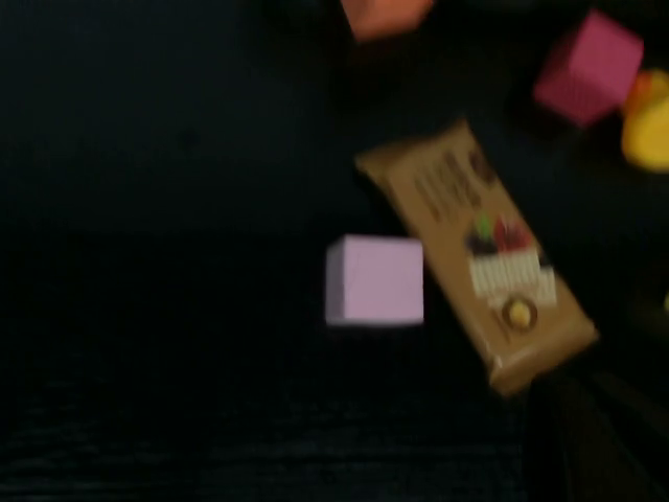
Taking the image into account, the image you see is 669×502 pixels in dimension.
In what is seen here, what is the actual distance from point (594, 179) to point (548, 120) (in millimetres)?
41

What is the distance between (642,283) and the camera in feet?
1.12

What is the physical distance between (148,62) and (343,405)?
0.19 m

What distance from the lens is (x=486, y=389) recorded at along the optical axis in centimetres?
31.0

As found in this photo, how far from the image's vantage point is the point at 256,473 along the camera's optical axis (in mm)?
278

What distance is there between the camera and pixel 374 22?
1.075 ft

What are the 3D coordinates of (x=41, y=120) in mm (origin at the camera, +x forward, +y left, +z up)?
(287, 130, 63)

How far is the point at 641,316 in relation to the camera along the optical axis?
0.34m

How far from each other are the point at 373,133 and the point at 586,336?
146 millimetres

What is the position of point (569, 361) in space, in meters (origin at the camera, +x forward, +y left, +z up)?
(0.323, -0.122, -0.052)

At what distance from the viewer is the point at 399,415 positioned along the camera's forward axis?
29.7cm

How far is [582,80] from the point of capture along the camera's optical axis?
1.062 ft

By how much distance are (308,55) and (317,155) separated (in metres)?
0.05

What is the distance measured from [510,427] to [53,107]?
0.859 ft

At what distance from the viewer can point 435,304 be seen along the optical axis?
1.025 feet

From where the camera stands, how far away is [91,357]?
272 millimetres

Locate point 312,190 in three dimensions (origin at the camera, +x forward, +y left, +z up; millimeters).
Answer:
(310, 9, 34)

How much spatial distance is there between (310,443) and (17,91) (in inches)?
8.15
